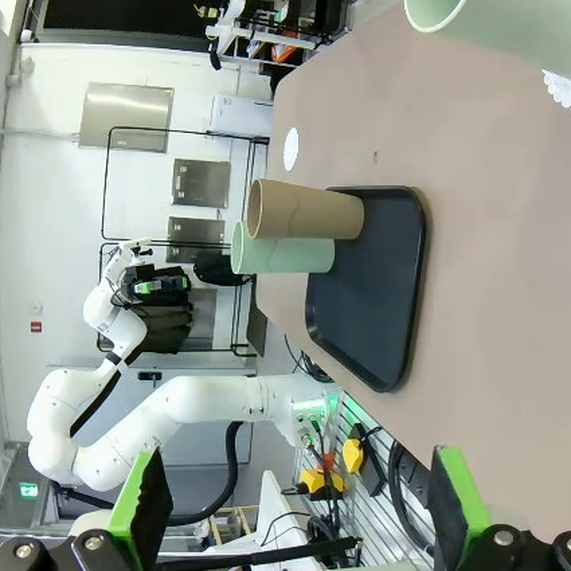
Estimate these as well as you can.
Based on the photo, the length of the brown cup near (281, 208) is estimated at 16.9 centimetres.
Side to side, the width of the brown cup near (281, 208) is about 7.0 centimetres.
